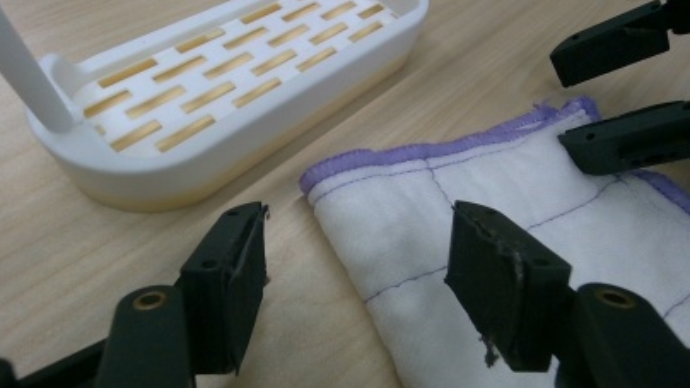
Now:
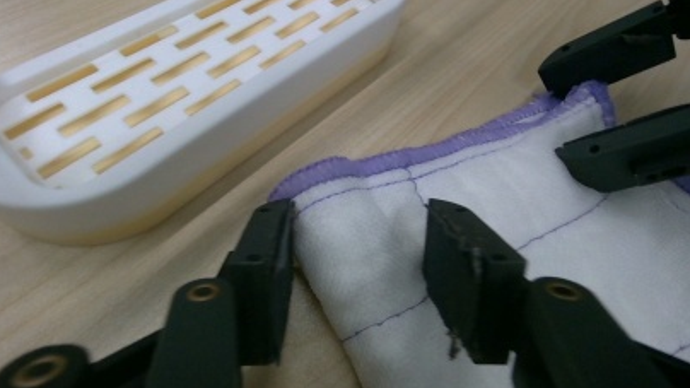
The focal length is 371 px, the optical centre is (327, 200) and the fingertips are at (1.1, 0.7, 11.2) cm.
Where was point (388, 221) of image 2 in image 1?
[407, 201]
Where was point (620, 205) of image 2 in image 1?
[607, 202]
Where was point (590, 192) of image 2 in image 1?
[580, 189]
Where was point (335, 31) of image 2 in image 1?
[362, 41]
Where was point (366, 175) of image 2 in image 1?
[390, 163]
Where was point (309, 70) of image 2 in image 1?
[341, 73]
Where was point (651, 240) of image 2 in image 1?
[632, 233]
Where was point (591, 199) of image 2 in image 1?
[582, 195]
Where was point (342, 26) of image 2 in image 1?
[368, 37]
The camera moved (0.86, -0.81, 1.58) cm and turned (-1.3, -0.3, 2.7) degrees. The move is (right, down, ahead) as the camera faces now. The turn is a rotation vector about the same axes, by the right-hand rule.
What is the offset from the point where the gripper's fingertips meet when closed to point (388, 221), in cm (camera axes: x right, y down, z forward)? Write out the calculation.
Same point in image 1: (407, 201)
Lens distortion: small
Without the rotation = (407, 201) rotated by (1.3, 0.3, -2.7) degrees = (409, 189)
Parallax in y = 189 - 221 = -32 px
Pixels from centre = 189 - 200 = -11 px
Depth = (focal length × move down - pixels from centre × move ahead) / parallax = (371 × (-0.81) - (-11) × 1.58) / (-32) = (-300.51 - (-17.38)) / (-32) = -283.13 / (-32) = 8.8 cm
Right of the camera = (x - centre x) × depth / focal length = (388 - 327) × 8.8 / 371 = 1.4 cm
Down from the camera = (y - centre y) × depth / focal length = (221 - 200) × 8.8 / 371 = 0.5 cm
Offset = (right, down, depth) - fingertips = (1.4, 0.5, 8.8) - (1.1, 0.7, 11.2) = (0.3, -0.2, -2.4) cm
Between the fingers? yes
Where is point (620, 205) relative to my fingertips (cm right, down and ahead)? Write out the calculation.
Same point in image 1: (607, 202)
Lens distortion: small
Without the rotation = (607, 202) rotated by (1.3, 0.3, -2.7) degrees = (610, 180)
Parallax in y = 180 - 205 = -25 px
Pixels from centre = 180 - 200 = -20 px
Depth = (focal length × move down - pixels from centre × move ahead) / parallax = (371 × (-0.81) - (-20) × 1.58) / (-25) = (-300.51 - (-31.6)) / (-25) = -268.91 / (-25) = 10.8 cm
Right of the camera = (x - centre x) × depth / focal length = (620 - 327) × 10.8 / 371 = 8.5 cm
Down from the camera = (y - centre y) × depth / focal length = (205 - 200) × 10.8 / 371 = 0.1 cm
Offset = (right, down, depth) - fingertips = (8.5, 0.1, 10.8) - (1.1, 0.7, 11.2) = (7.4, -0.6, -0.4) cm
Between the fingers? no
